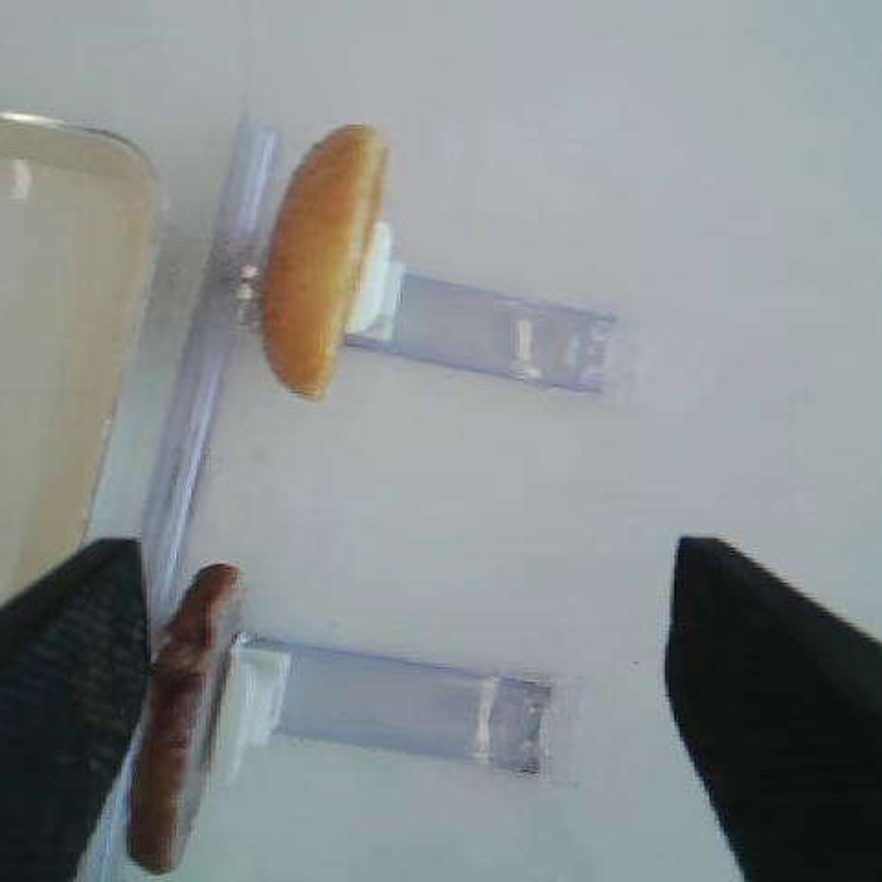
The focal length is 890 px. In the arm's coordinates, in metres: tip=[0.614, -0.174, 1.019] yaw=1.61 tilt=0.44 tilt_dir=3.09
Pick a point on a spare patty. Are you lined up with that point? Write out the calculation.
Spare patty: at (180, 735)
Where the gripper would land: (380, 510)
Error right in the picture ≈ -0.056 m
Error up in the picture ≈ -0.058 m
Picture right, in the arm's axes = (cos(yaw), sin(yaw)) = (cos(1.61), sin(1.61)) = (-0.039, 0.999)
Picture up, in the arm's axes = (-sin(yaw), cos(yaw)) = (-0.999, -0.039)
Move = error right × picture right + error up × picture up = -0.056 × (-0.039, 0.999) + (-0.058) × (-0.999, -0.039) = (0.060, -0.054) m
Goal = tip + move = (0.614, -0.174) + (0.060, -0.054) = (0.674, -0.228) m
Length of the move = √(0.060² + (-0.054)²) = 0.081 m
Lined up (within 0.02 m)? 0.081 ≥ 0.02, so no
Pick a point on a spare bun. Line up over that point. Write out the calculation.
Spare bun: at (316, 256)
Where the gripper would land: (380, 510)
Error right in the picture ≈ -0.021 m
Error up in the picture ≈ 0.079 m
Picture right, in the arm's axes = (cos(yaw), sin(yaw)) = (cos(1.61), sin(1.61)) = (-0.039, 0.999)
Picture up, in the arm's axes = (-sin(yaw), cos(yaw)) = (-0.999, -0.039)
Move = error right × picture right + error up × picture up = -0.021 × (-0.039, 0.999) + 0.079 × (-0.999, -0.039) = (-0.078, -0.024) m
Goal = tip + move = (0.614, -0.174) + (-0.078, -0.024) = (0.536, -0.198) m
Length of the move = √((-0.078)² + (-0.024)²) = 0.082 m
Lined up to begin with (within 0.02 m)? 0.082 ≥ 0.02, so no
